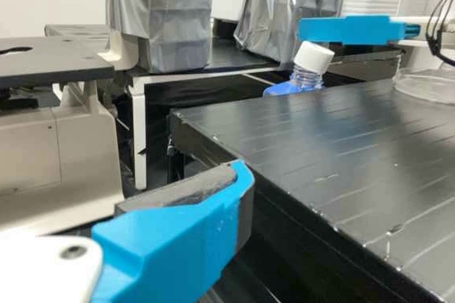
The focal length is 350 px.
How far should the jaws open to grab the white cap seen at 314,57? approx. 3.6cm
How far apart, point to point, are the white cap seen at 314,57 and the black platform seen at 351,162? approx. 18.1cm
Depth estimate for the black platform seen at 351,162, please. approx. 22.3cm
